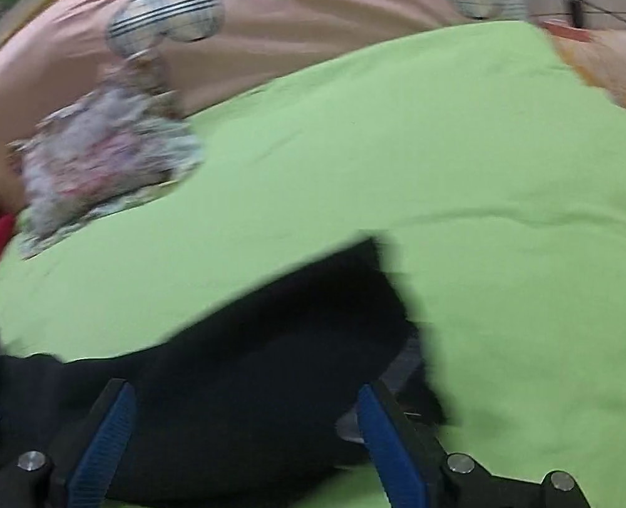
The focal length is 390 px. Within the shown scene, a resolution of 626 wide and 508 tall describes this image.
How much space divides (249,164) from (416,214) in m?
0.27

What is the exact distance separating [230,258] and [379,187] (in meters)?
0.16

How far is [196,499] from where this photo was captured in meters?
0.18

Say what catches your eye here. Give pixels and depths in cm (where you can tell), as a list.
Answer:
- pants [248,372]
- floral pillow [104,159]: 58.8 cm
- green sheet [531,247]: 24.4 cm

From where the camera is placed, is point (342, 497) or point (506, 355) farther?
point (506, 355)

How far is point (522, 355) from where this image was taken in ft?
0.62

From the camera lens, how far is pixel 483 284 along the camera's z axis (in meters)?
0.24

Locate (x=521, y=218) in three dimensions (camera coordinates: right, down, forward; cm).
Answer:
(16.5, -3.0, 27.0)

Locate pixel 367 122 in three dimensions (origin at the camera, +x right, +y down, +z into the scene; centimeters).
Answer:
(7.3, -16.4, 46.4)

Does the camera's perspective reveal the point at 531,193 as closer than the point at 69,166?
Yes

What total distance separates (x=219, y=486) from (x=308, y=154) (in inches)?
15.16

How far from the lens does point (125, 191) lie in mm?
607

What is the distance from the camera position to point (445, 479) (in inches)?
2.79

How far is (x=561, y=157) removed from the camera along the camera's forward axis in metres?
0.30

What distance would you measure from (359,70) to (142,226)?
419mm

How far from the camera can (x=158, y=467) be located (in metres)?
0.18

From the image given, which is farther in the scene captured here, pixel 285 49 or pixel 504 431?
pixel 285 49

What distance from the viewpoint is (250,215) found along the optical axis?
1.375ft
